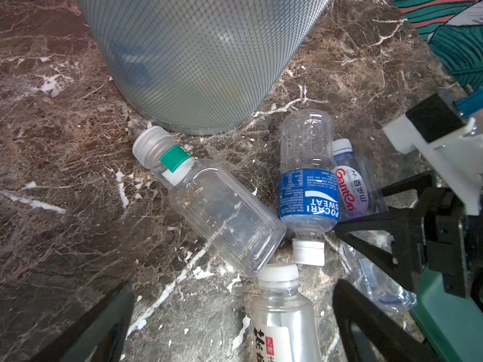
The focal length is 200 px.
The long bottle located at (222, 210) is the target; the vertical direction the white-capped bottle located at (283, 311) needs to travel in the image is up.
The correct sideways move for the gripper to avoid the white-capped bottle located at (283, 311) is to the left.
